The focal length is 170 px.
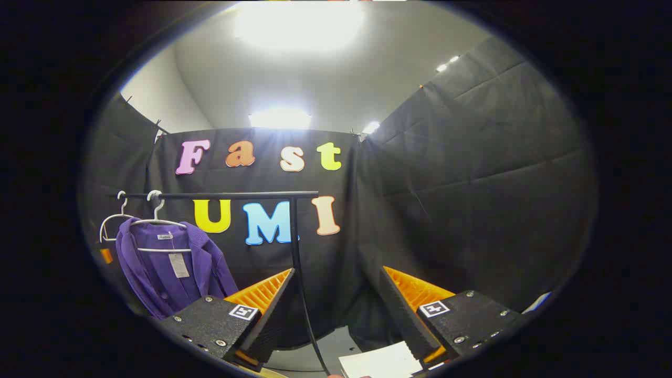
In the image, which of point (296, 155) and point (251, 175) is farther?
point (296, 155)

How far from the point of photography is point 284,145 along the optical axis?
123.9 cm

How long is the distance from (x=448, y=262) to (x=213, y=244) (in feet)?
2.581

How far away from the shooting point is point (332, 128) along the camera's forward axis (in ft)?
11.943

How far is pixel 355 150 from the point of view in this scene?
142.4 centimetres

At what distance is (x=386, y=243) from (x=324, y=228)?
42.6 centimetres

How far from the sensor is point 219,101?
79.52 inches

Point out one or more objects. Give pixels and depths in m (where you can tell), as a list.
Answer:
- black upright post (296, 252): 0.344 m
- white sheet (380, 362)
- rail (220, 195): 0.317 m

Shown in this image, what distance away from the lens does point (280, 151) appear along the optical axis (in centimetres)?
121.1

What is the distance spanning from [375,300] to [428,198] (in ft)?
2.880

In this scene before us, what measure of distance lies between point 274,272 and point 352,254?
0.535 meters

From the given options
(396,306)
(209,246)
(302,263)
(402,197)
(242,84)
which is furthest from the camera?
(242,84)

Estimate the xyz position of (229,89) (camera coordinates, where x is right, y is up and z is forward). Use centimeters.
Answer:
(-174.1, 189.9, 180.6)

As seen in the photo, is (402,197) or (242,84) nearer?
(402,197)

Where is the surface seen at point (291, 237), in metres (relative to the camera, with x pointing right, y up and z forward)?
(-0.100, -0.109, 0.347)

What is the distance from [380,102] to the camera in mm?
2660

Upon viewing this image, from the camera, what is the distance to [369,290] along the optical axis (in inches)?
38.97

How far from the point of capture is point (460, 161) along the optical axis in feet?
1.501
